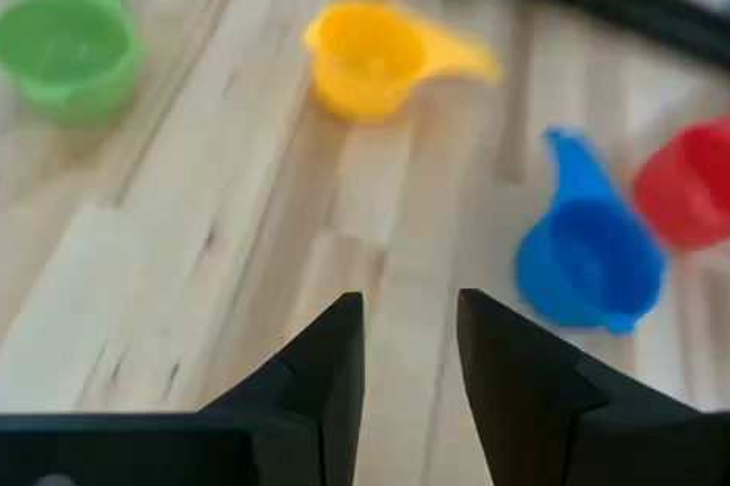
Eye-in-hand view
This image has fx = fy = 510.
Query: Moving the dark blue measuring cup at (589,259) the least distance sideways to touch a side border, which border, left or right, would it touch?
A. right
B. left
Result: A
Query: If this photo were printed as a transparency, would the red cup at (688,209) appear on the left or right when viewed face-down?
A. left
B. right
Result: A
